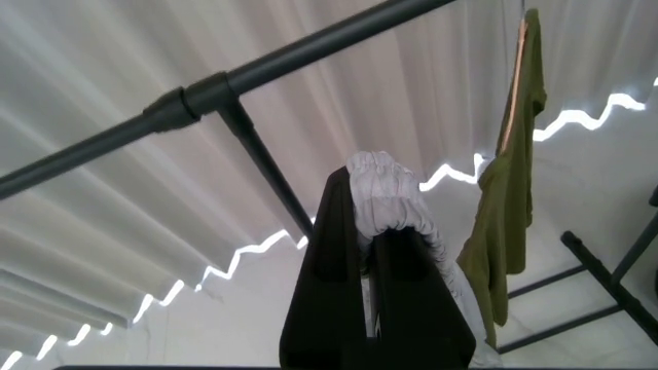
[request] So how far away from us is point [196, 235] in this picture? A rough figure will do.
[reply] 142 centimeters
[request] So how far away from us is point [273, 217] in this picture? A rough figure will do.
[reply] 146 centimeters
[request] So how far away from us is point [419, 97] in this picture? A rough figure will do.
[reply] 119 centimeters
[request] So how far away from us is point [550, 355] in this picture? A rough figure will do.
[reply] 101 centimeters
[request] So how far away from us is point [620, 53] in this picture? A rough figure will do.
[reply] 127 centimeters
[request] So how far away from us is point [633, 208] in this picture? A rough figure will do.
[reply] 119 centimeters
